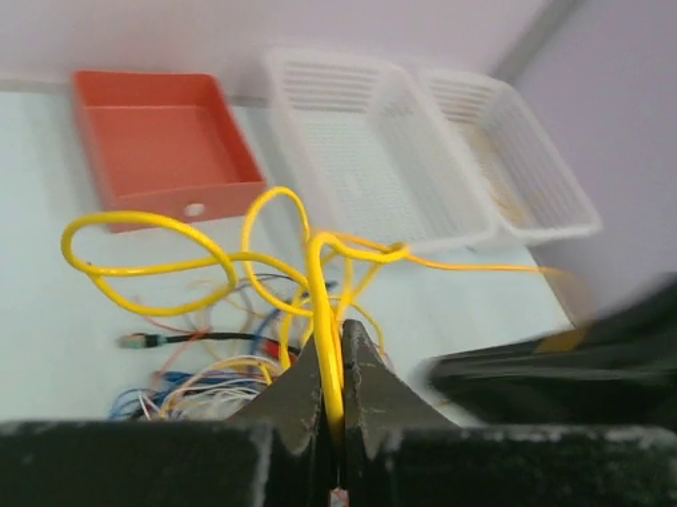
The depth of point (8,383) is 46.7 centimeters.
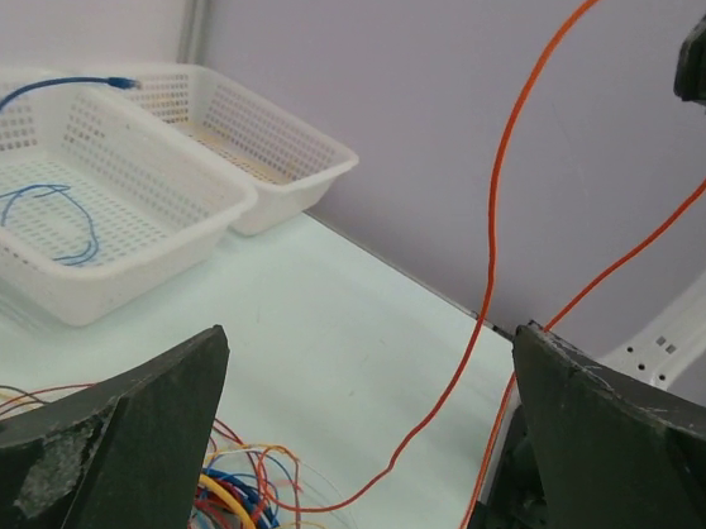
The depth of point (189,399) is 12.0 centimeters.
